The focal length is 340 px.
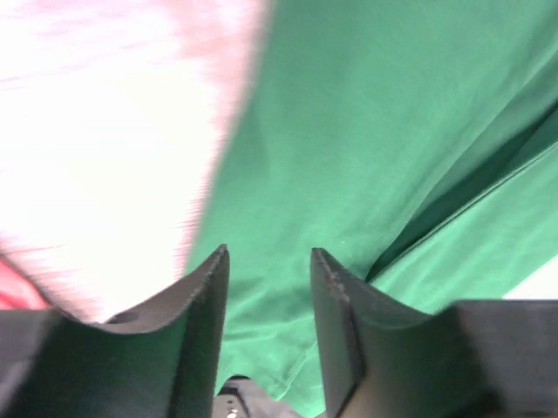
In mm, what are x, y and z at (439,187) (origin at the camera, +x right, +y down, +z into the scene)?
(95, -14, 202)

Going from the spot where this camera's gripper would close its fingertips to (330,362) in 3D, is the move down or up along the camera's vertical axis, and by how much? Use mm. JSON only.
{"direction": "down", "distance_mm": 28}

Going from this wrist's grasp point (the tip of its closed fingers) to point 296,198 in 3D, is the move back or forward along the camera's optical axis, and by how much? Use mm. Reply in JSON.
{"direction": "forward", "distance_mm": 62}

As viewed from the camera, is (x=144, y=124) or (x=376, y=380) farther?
(x=144, y=124)

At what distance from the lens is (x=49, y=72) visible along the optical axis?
187 millimetres

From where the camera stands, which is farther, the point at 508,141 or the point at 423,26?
the point at 508,141

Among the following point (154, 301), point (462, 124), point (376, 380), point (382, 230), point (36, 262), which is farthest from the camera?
point (36, 262)

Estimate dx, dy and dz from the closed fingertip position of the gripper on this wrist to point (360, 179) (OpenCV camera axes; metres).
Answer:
(0.051, -0.036, 0.052)

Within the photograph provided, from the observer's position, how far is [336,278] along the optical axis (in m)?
0.106

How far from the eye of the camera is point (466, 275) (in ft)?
0.834

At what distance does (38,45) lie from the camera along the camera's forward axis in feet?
0.589

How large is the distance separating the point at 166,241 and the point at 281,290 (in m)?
0.095

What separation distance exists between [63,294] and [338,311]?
0.291 meters

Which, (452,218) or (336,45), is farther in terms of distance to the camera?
(452,218)

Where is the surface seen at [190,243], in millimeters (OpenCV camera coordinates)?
(-66, 24, 252)

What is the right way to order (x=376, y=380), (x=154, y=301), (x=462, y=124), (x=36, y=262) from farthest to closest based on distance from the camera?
1. (x=36, y=262)
2. (x=462, y=124)
3. (x=154, y=301)
4. (x=376, y=380)

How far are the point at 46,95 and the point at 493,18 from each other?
23.3 centimetres

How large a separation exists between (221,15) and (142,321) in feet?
0.503

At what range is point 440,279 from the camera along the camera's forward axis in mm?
259

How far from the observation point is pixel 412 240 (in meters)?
0.232

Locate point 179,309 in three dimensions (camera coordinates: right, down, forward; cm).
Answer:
(-2.4, 2.3, 8.1)

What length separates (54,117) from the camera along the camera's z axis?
201 millimetres

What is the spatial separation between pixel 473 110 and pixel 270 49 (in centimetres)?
10.9

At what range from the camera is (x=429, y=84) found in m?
0.168

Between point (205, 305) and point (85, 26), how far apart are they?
0.533ft

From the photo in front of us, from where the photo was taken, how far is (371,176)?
19.9cm

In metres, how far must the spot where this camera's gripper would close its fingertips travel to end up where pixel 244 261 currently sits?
0.107
